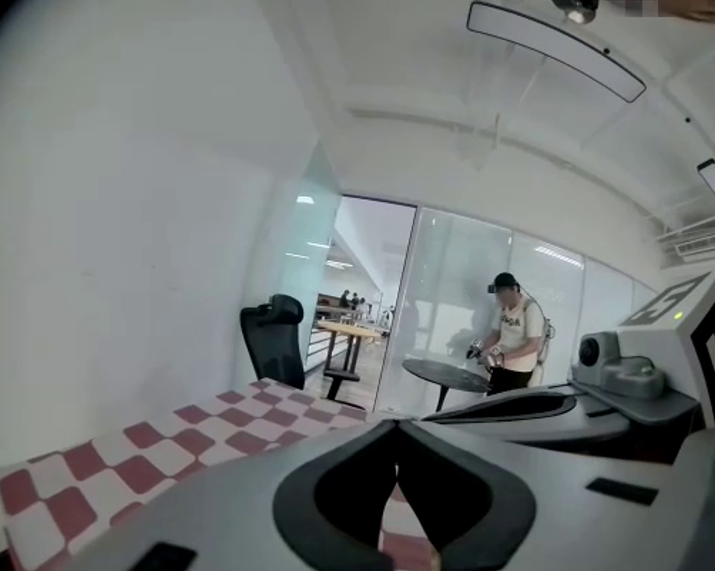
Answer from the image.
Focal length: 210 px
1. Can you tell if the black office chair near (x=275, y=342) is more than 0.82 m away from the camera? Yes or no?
Yes
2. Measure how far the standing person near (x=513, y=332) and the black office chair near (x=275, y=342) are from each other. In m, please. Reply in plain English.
Estimated: 1.79 m.
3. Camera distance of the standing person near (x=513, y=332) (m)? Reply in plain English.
Its depth is about 1.48 m.
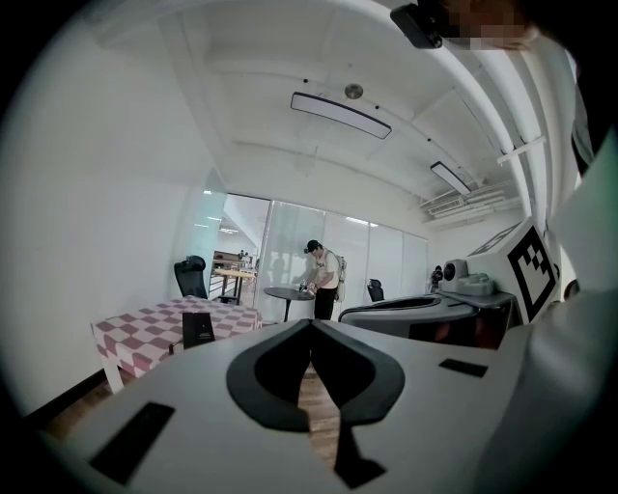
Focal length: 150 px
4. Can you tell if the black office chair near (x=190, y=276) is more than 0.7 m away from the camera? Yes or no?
Yes
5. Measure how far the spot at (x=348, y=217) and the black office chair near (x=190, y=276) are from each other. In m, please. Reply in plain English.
Estimated: 2.90 m.
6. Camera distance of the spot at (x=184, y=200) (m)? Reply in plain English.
Its depth is about 1.41 m.
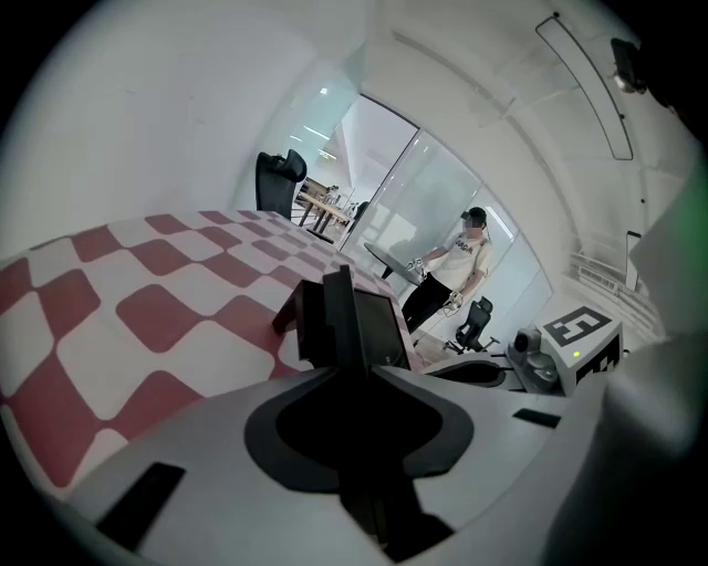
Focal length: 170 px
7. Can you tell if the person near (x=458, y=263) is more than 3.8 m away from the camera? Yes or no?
No
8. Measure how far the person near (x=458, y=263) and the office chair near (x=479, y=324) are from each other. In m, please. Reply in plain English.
Estimated: 1.21 m.
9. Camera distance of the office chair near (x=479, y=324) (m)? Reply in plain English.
Its depth is about 2.06 m.
